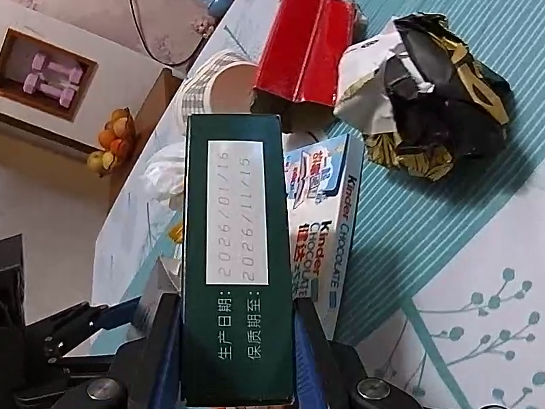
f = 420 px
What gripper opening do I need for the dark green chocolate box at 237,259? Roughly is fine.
3 centimeters
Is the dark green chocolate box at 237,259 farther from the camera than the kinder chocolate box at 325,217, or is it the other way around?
the kinder chocolate box
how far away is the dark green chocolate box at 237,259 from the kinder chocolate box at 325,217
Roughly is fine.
9 centimeters
